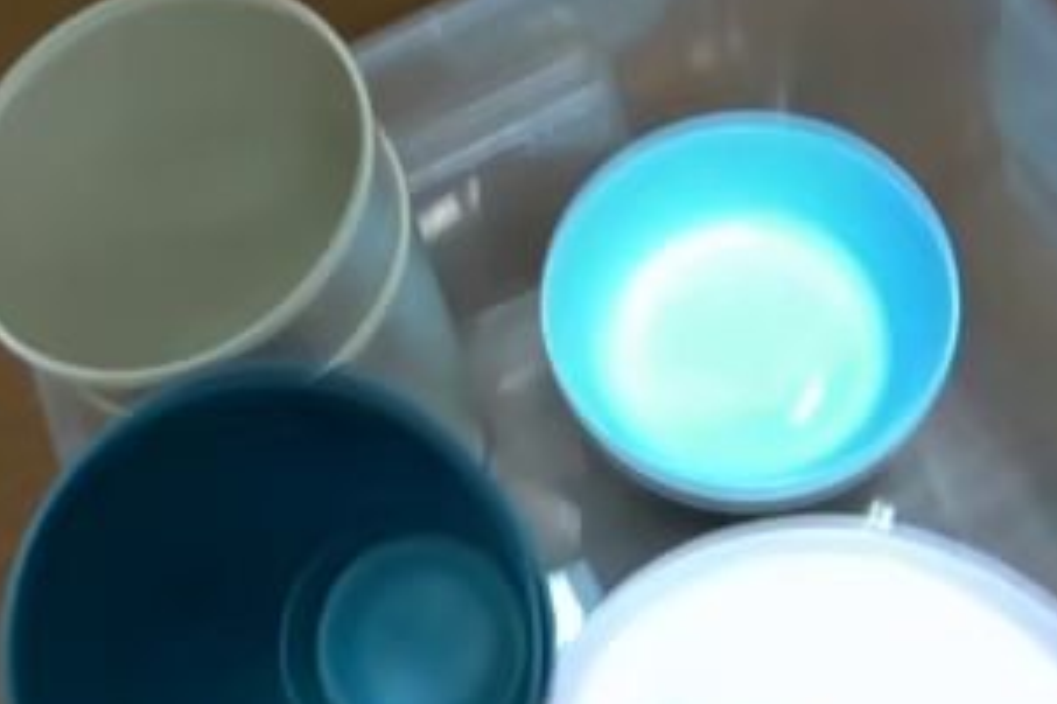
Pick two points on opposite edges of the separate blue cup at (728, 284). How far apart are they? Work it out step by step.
Actual span ≈ 12.2 cm
Opposite edges: (609, 164), (893, 449)
Apparent span = √((893 - 609)² + (449 - 164)²) = 402 px
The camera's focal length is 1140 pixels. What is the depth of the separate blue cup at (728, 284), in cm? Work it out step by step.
Distance from the camera = focal length × actual span / apparent span = 1140 × 12.2 / 402 = 34.6 cm
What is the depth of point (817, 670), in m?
0.34
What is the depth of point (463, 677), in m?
0.36
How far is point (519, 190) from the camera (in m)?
0.37
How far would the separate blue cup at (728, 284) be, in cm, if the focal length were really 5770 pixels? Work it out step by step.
Distance from the camera = focal length × actual span / apparent span = 5770 × 12.2 / 402 = 175.1 cm
